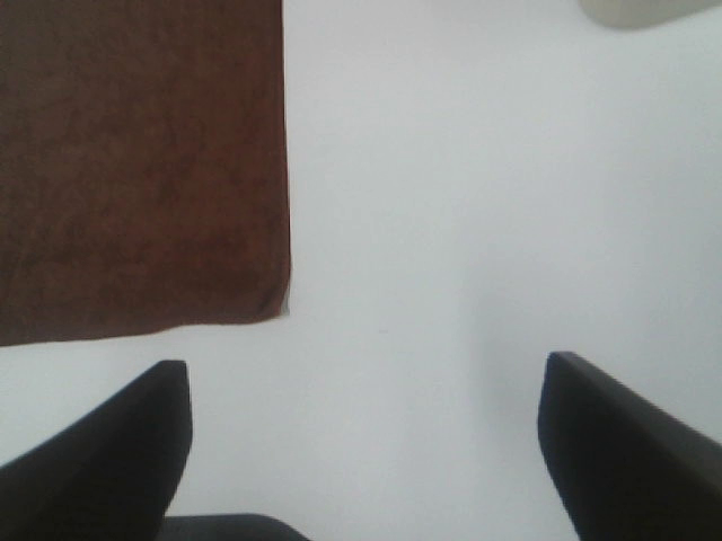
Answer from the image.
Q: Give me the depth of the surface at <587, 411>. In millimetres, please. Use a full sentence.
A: From the lens, the surface at <587, 411> is about 99 mm away.
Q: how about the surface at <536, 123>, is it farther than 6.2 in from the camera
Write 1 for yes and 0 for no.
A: 1
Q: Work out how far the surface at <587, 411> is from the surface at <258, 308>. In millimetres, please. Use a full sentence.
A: The surface at <258, 308> lies at a distance from the surface at <587, 411> of about 252 mm.
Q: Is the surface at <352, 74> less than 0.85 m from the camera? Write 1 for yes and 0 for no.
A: 1
